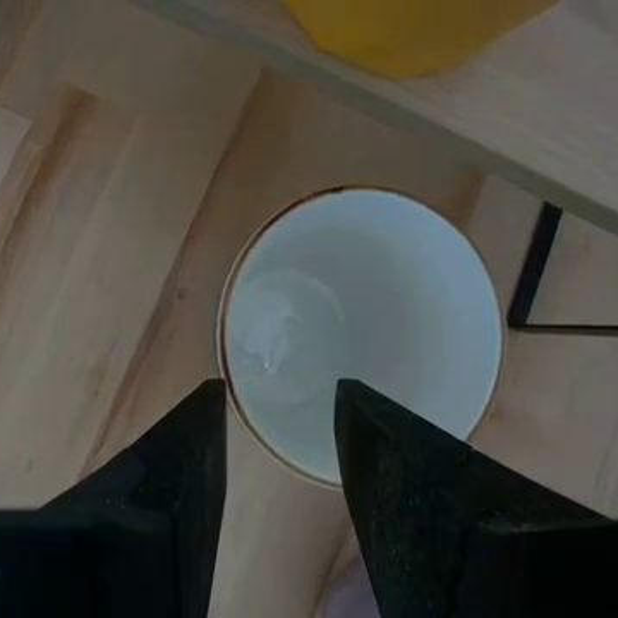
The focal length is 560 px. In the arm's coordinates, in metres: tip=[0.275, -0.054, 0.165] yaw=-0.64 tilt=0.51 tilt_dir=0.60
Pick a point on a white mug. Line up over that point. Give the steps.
White mug: pixel (306, 302)
Spot straight below the gripper: (198, 396)
Offset right in the picture ≈ 0.053 m
Offset up in the picture ≈ 0.047 m
Picture right, in the arm's axes = (cos(yaw), sin(yaw)) = (cos(-0.64), sin(-0.64)) = (0.802, -0.597)
Picture up, in the arm's axes = (-sin(yaw), cos(yaw)) = (0.597, 0.802)
Move = offset right × picture right + offset up × picture up = 0.053 × (0.802, -0.597) + 0.047 × (0.597, 0.802) = (0.071, 0.006) m
Target = tip + move = (0.275, -0.054) + (0.071, 0.006) = (0.346, -0.048) m
Length of the move = √(0.071² + 0.006²) = 0.071 m
Lined up before the move (within 0.02 m)? 0.071 ≥ 0.02, so no
